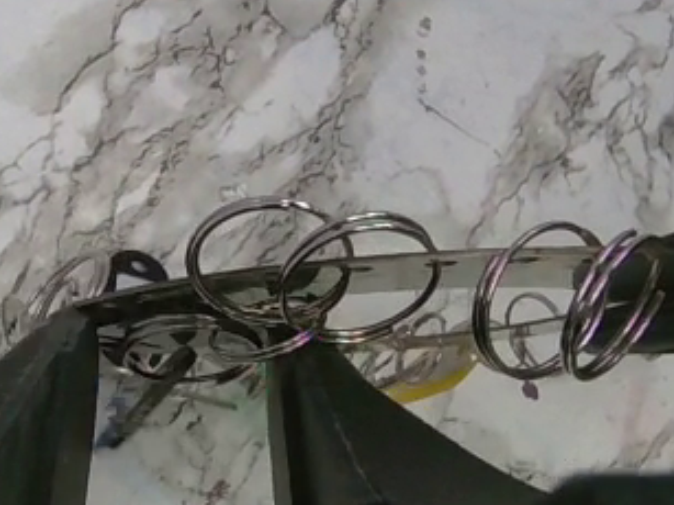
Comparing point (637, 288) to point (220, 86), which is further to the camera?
point (220, 86)

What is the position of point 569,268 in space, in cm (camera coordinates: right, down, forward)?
(4.5, 0.3, 17.7)

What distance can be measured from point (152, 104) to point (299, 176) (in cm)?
6.2

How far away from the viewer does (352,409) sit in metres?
0.100

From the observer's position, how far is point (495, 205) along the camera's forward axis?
0.371 metres

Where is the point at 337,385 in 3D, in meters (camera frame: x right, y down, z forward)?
(0.000, 0.017, 0.109)

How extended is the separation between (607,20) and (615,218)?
10.3cm

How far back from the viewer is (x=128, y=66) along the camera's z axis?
30.6 cm

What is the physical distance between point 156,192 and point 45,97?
0.051 meters

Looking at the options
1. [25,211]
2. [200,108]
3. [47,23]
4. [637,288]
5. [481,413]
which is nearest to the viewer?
[637,288]

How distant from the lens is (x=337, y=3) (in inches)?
14.11

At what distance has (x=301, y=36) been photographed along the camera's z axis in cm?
34.6

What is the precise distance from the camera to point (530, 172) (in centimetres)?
38.6

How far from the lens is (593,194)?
1.313ft

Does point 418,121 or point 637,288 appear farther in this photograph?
point 418,121

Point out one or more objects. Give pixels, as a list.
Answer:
- small split rings [268, 262]

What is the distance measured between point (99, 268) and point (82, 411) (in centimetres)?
15.7

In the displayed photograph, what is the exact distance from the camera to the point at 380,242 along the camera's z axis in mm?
337
